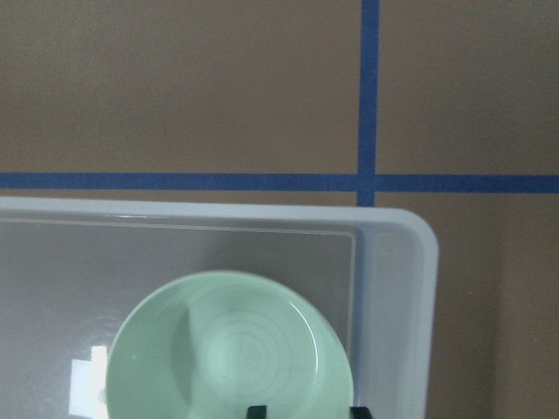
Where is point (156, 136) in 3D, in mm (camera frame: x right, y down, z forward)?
(-72, -44, 239)

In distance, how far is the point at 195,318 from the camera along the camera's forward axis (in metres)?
0.232

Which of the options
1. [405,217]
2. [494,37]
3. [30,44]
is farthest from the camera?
[30,44]

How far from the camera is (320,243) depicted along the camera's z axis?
0.765 feet

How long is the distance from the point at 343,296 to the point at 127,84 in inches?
6.98

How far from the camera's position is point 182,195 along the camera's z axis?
240 millimetres

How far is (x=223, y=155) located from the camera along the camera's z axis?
0.236 meters

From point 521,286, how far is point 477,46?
135mm

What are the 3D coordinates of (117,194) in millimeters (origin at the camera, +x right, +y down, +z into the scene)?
(-97, -11, 243)

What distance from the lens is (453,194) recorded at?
0.227 m

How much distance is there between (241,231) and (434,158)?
11.7 cm

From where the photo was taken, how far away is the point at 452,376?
230 millimetres

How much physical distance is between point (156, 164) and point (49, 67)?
88 millimetres

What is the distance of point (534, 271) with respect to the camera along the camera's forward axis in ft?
0.738

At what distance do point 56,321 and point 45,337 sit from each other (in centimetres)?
1.2

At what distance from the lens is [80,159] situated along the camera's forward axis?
0.797 feet

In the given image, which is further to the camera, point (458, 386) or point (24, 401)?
point (24, 401)

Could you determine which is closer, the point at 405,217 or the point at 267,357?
the point at 405,217

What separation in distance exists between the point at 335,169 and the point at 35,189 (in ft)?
0.593

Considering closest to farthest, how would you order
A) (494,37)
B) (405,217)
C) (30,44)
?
(405,217) → (494,37) → (30,44)

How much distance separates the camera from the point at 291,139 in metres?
0.233

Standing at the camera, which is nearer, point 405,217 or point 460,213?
point 405,217

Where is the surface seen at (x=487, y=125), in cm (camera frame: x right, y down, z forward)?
(11.5, -4.8, 22.4)
